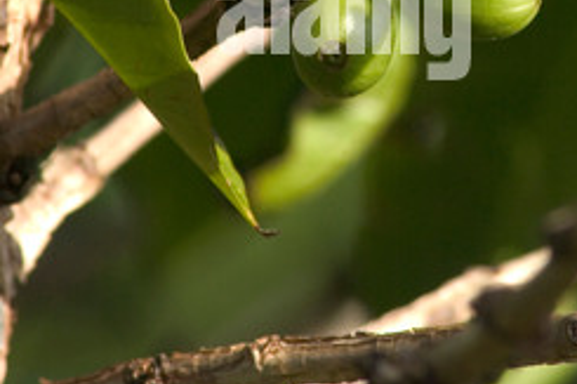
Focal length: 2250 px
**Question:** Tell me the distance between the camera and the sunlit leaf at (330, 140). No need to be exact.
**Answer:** 338 mm

